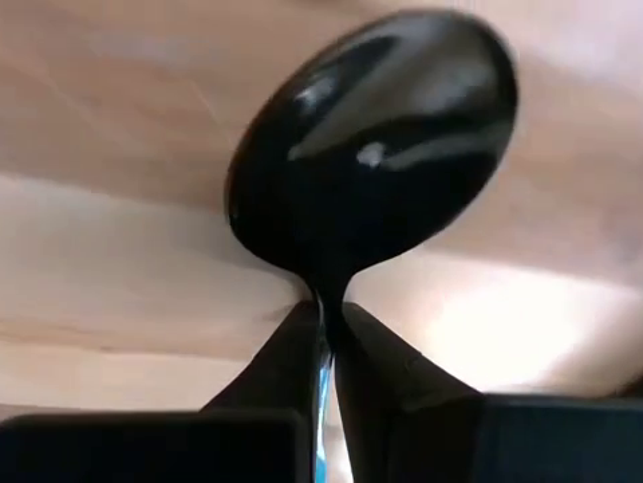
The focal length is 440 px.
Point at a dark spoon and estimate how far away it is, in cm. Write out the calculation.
Position in the image: (375, 141)
Opposite edges: (262, 258), (491, 28)
Size in pixels = √((491 − 262)² + (258 − 28)²) = 325 px
Physical size ≈ 5.9 cm
Distance from the camera = focal length × physical size / size in pixels = 440 × 5.9 / 325 = 8.0 cm
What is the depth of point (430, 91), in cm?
7.3
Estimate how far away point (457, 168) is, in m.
0.08
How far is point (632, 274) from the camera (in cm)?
10.8
